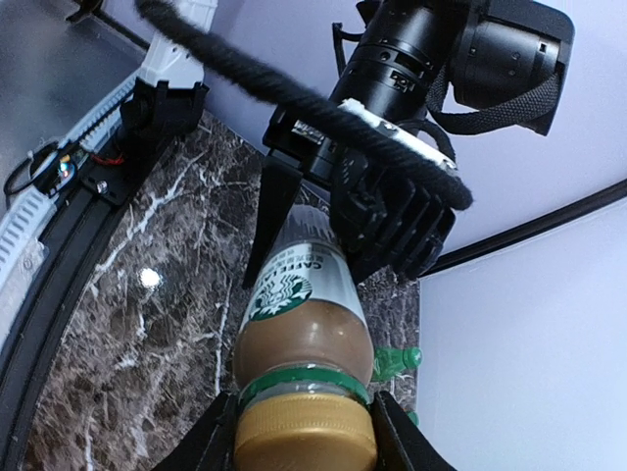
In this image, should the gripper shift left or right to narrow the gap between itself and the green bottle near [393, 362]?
right

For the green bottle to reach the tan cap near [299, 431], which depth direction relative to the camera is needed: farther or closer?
closer

